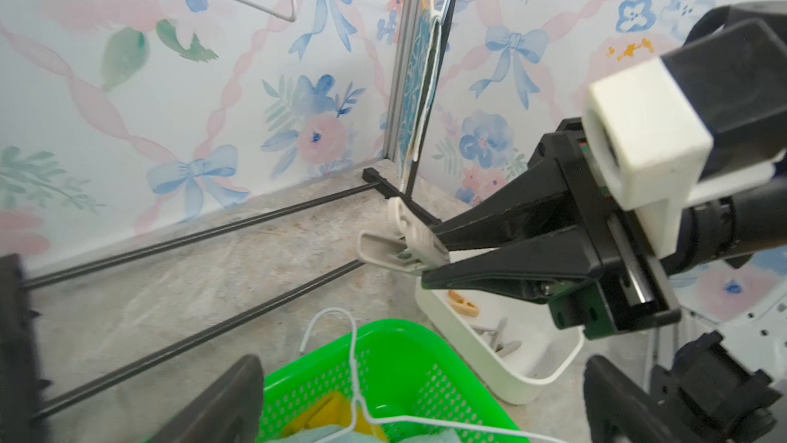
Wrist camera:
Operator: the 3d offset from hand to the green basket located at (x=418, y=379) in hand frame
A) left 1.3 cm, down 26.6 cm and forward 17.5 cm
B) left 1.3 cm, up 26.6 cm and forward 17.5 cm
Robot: A
